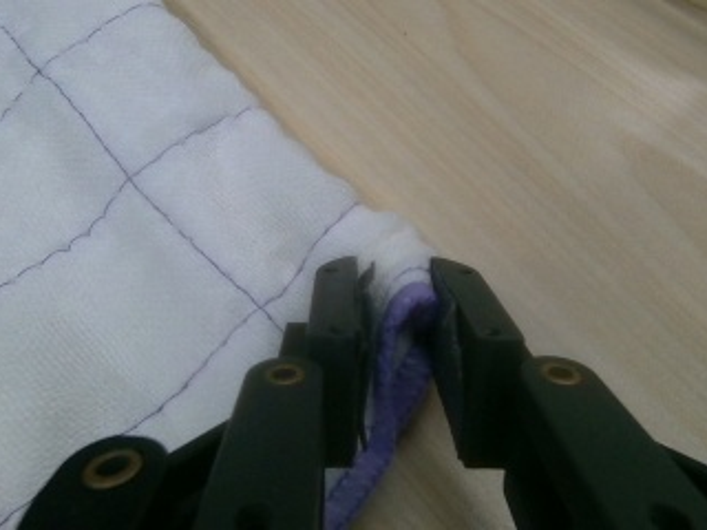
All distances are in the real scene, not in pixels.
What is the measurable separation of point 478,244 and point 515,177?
2.3 cm

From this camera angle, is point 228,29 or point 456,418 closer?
point 456,418

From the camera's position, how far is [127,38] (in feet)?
0.481

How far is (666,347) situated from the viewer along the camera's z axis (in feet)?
0.367

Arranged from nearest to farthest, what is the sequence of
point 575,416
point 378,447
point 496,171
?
point 575,416
point 378,447
point 496,171

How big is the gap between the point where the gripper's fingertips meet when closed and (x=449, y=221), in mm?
27

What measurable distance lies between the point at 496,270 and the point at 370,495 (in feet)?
0.199

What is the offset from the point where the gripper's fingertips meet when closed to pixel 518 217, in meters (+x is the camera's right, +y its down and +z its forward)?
(0.035, -0.019, 0.012)

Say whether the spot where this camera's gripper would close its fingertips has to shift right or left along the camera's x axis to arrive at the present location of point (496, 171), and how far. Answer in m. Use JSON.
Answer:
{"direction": "right", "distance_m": 0.031}

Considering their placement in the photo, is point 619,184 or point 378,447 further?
point 619,184

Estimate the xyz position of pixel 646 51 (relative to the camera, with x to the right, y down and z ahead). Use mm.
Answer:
(90, -66, 148)

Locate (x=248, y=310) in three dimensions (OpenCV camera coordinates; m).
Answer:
(-0.021, 0.009, 0.098)

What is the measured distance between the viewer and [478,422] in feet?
0.237

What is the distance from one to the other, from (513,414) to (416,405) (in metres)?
0.021

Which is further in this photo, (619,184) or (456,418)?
(619,184)

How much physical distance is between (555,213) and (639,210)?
0.073 ft

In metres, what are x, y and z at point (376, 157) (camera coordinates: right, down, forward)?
(0.006, -0.029, 0.132)

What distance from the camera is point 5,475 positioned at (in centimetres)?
8.6

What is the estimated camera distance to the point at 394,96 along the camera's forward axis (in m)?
0.140

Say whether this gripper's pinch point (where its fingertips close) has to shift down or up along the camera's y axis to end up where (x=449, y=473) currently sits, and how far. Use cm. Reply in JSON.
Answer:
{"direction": "down", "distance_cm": 3.8}

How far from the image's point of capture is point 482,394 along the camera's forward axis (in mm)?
71

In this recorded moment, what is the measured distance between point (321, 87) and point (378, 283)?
2.92 inches

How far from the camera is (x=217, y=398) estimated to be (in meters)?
0.092

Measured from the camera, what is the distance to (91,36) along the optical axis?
14.8 cm

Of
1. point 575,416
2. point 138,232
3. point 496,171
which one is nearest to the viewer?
point 575,416

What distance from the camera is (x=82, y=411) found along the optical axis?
0.091 m

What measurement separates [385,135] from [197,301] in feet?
0.228
